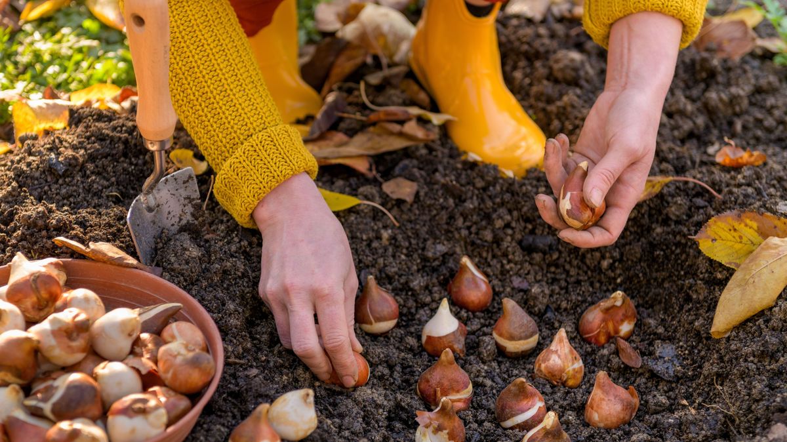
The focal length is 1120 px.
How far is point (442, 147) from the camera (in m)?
1.20
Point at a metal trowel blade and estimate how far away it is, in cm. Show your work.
Pixel: (162, 212)
Opposite edges: (136, 248), (193, 172)
Span in the image = √((193 − 136)² + (248 − 172)²) = 95 px
True span ≈ 8.3 cm
Distance = focal length × true span ÷ span in the image = 1120 × 8.3 ÷ 95 = 97.9 cm
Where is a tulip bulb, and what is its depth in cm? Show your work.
Pixel: (67, 399)
Opposite edges: (23, 402), (101, 395)
Span in the image = √((101 − 23)² + (402 − 395)²) = 78 px
True span ≈ 5.2 cm
Distance = focal length × true span ÷ span in the image = 1120 × 5.2 ÷ 78 = 74.7 cm
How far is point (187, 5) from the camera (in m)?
0.94
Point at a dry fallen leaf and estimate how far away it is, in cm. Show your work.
Pixel: (105, 254)
Opposite edges: (52, 239), (161, 271)
Span in the image = √((161 − 52)² + (271 − 239)²) = 114 px
True span ≈ 9.1 cm
Distance = focal length × true span ÷ span in the image = 1120 × 9.1 ÷ 114 = 89.4 cm
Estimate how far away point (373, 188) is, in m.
1.12
